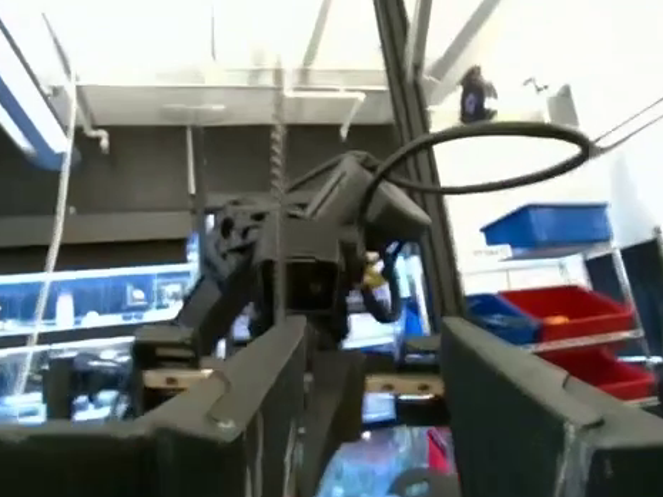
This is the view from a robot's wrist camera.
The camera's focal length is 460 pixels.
Prompt: What distance separates point <498, 101> from the camera? Answer in centimeters.
Response: ~312 cm.

Prompt: Work out how far point <659, 121> is from the camera's viewpoint. Answer in centimeters.
Response: ~251 cm.

Prompt: If you measured from the camera, would point <626, 325> or point <385, 251> be closer?
Response: Point <385, 251>.

